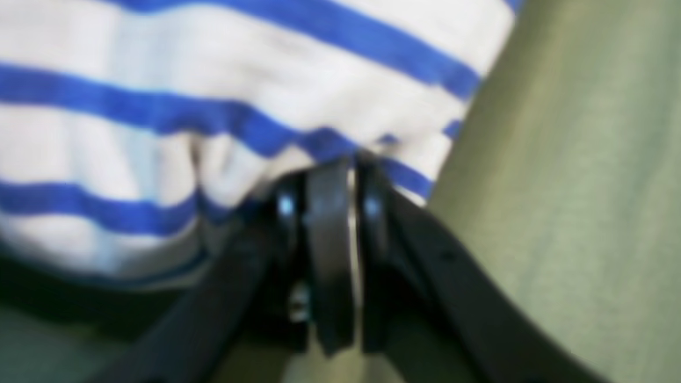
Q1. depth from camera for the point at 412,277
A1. 8.2 cm.

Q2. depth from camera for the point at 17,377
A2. 12.4 cm.

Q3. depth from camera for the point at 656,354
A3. 15.1 cm.

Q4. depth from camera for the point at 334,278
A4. 9.1 cm.

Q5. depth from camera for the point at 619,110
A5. 14.5 cm.

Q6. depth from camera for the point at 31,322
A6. 12.4 cm.

